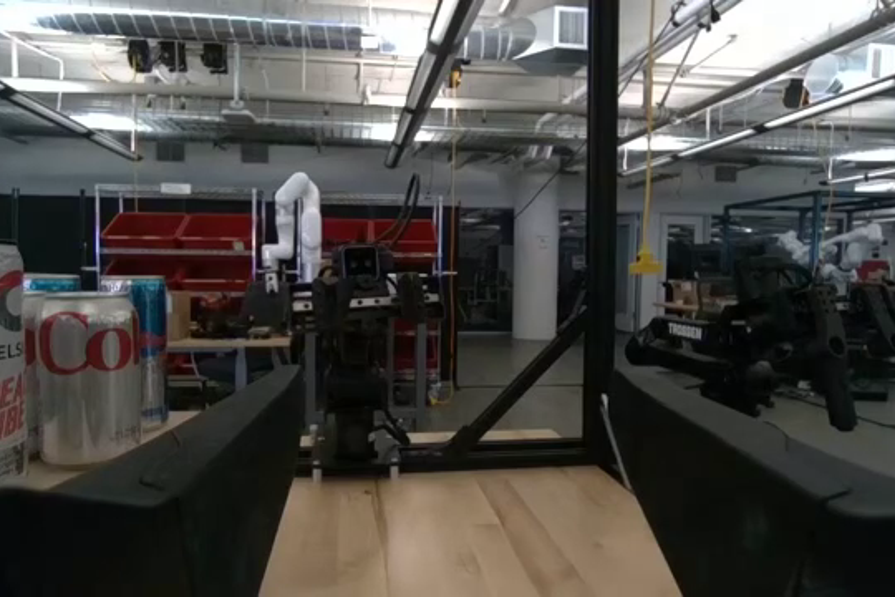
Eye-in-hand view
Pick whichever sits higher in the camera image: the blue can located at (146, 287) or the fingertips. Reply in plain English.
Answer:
The blue can located at (146, 287) is higher in the camera image.
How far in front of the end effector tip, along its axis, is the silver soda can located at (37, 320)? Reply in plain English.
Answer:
Still 243 mm.
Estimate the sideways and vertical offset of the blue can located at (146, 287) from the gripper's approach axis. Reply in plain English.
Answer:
In the tool frame, pointing the fingers straight at the blue can located at (146, 287) calls for a shift of 248 mm to the left and 88 mm down.
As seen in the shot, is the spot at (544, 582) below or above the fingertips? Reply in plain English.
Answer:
In the shot, the spot at (544, 582) is below the fingertips.
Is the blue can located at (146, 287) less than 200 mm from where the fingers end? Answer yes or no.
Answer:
No.
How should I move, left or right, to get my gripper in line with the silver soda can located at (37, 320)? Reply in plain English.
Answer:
It's left for the silver soda can located at (37, 320).
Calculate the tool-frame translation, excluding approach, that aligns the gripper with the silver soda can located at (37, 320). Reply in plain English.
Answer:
The alignment correction needed for the silver soda can located at (37, 320) in the tool frame is 276 mm to the left and 81 mm down.
